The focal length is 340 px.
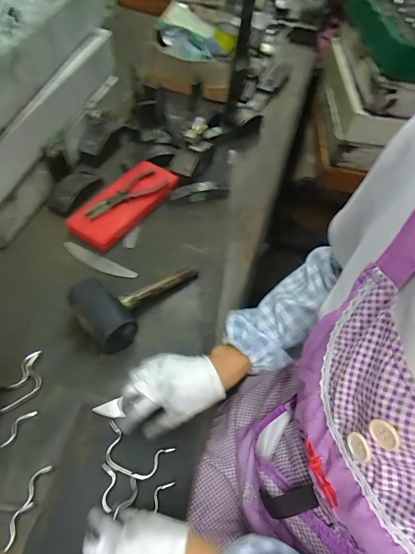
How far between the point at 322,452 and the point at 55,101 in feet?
2.511

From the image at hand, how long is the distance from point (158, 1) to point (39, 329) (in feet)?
4.649

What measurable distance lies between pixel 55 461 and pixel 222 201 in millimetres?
607

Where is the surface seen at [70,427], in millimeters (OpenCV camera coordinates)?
(-197, 216, 453)

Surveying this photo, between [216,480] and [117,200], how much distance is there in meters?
0.545

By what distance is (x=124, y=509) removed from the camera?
1.184 ft

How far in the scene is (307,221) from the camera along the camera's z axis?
6.192ft

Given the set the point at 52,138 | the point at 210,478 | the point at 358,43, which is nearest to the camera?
the point at 210,478

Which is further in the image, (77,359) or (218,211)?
(218,211)

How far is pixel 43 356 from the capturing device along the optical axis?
20.27 inches

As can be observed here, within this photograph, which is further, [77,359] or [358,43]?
[358,43]

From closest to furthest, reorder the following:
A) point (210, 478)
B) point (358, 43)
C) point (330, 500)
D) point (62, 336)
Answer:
point (330, 500) < point (210, 478) < point (62, 336) < point (358, 43)

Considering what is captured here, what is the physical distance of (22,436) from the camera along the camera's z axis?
43.6cm

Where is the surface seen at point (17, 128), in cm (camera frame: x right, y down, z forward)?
(-33.0, -25.0, 60.9)

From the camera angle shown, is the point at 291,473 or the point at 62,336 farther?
the point at 62,336

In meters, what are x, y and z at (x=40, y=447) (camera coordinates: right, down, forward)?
(-0.231, 0.235, 0.432)

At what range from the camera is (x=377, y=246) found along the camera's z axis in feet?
0.945

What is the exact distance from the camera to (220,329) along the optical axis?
1.920 feet

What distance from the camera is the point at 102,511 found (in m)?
0.362

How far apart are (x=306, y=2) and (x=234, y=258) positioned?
6.077ft

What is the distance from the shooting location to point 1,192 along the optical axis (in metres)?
0.599

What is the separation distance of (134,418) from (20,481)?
0.177 metres

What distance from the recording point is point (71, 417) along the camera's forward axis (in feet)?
1.513
